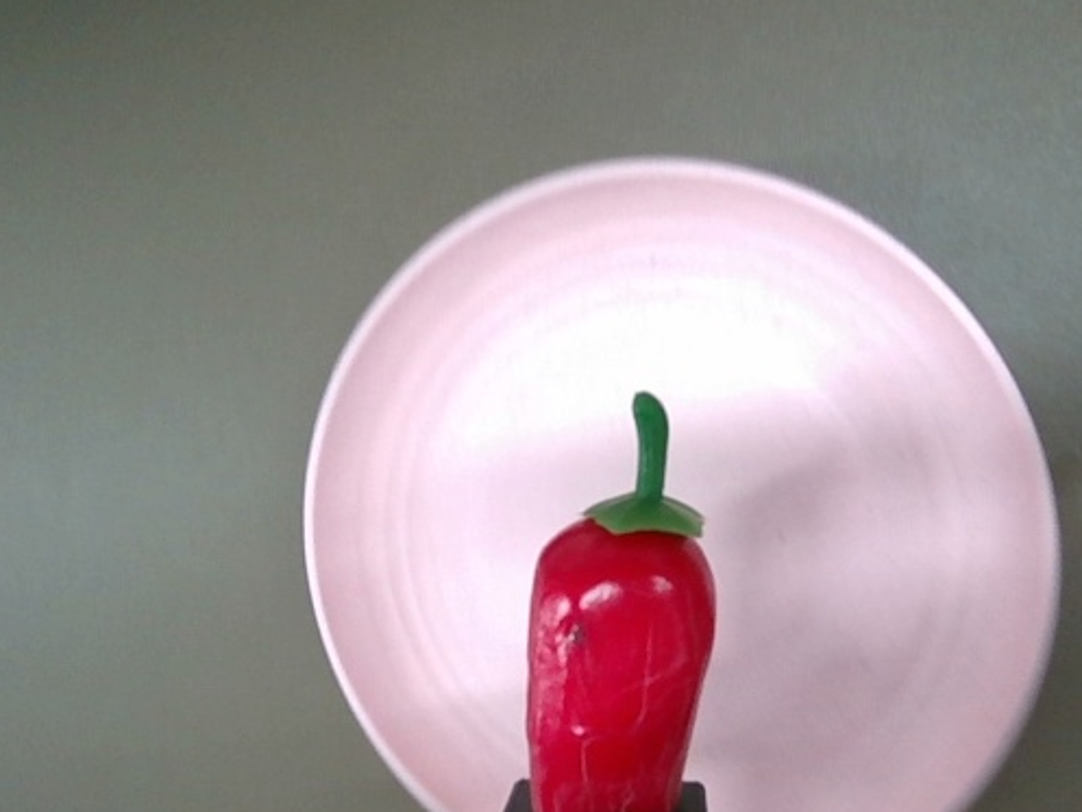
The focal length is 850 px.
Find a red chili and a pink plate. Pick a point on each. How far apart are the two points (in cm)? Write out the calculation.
Red chili: pixel (621, 628), depth ≈ 12.5 cm
Pink plate: pixel (858, 460), depth ≈ 21.9 cm
Gap in the image plane ≈ 6.5 cm
Depth gap = 21.9 - 12.5 = 9.4 cm
Straight-line distance = sqrt(gap in the image plane^2 + depth gap^2) = sqrt(6.5^2 + 9.4^2) = 11.4 cm
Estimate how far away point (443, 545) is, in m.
0.244
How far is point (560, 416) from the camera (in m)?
0.233
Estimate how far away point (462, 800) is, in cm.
24.2
